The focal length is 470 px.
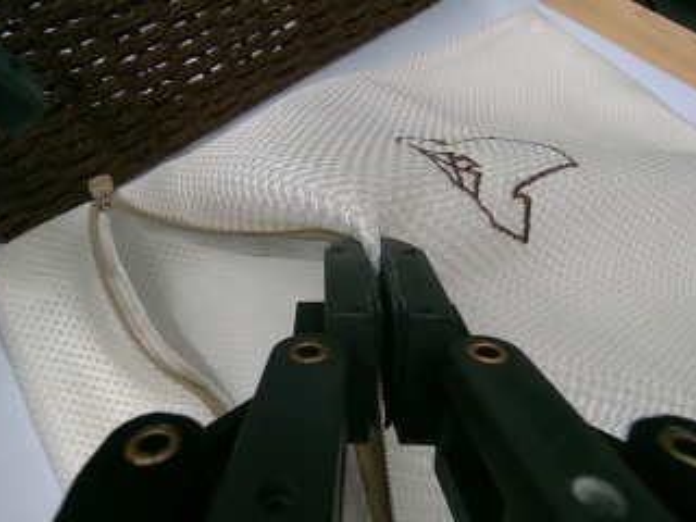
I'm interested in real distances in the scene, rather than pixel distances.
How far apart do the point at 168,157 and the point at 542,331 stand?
0.730 feet

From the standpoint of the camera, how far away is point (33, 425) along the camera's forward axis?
0.20 meters

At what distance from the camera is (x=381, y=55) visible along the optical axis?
0.32m

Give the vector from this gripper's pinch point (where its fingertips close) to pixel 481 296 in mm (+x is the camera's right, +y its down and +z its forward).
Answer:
(50, 8, 84)

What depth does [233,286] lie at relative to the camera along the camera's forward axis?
0.21 m

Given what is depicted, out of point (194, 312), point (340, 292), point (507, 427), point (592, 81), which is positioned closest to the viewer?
point (507, 427)

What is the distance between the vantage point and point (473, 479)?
0.07 meters

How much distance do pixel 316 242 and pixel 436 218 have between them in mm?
54

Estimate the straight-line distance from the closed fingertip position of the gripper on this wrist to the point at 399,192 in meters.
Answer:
0.08

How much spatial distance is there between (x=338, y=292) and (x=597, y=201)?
0.600 feet

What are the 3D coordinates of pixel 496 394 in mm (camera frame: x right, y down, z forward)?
(20, 18, 64)

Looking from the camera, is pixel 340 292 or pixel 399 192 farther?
pixel 399 192

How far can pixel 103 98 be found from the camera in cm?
21.9

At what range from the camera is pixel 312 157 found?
0.17 metres

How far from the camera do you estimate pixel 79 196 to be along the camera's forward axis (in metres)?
0.24

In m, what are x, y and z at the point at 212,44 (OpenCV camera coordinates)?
(-0.070, -0.111, 0.239)

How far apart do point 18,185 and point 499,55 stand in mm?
288

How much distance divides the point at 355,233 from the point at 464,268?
0.07 meters

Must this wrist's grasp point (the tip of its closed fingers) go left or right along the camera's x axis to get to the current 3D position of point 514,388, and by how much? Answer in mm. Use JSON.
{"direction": "right", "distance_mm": 18}

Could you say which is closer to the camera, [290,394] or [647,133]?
[290,394]

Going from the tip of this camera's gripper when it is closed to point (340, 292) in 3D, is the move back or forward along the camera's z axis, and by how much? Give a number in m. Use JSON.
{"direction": "back", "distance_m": 0.024}

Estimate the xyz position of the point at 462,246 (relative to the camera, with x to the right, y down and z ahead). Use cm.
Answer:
(4.6, -0.6, 19.5)

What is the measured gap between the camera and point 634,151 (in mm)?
254

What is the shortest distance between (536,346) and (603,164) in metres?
0.11

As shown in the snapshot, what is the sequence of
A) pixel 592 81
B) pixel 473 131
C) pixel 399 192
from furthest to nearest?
pixel 592 81 > pixel 473 131 > pixel 399 192

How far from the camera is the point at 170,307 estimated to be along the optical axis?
21.1cm

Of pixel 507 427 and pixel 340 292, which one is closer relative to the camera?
pixel 507 427
